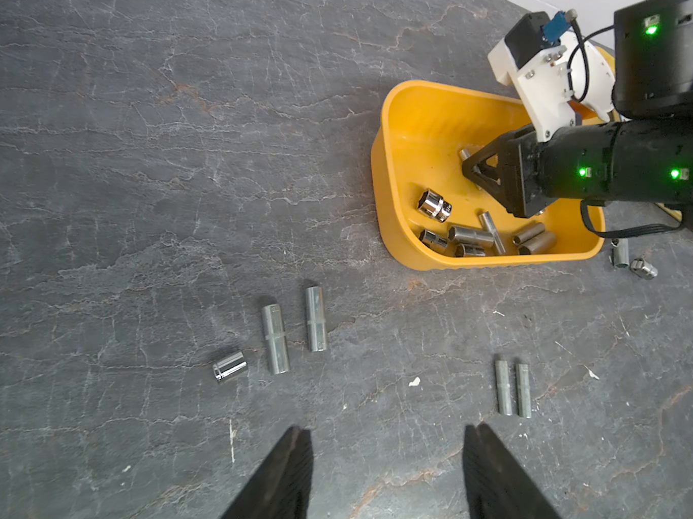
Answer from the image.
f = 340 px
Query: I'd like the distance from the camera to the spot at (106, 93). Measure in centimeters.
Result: 28.9
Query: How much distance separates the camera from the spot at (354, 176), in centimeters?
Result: 33.3
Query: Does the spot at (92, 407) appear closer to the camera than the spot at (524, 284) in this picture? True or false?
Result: True
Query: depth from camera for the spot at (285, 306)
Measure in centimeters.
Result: 28.4
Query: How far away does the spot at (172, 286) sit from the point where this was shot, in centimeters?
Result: 26.7
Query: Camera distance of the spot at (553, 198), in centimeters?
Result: 28.8
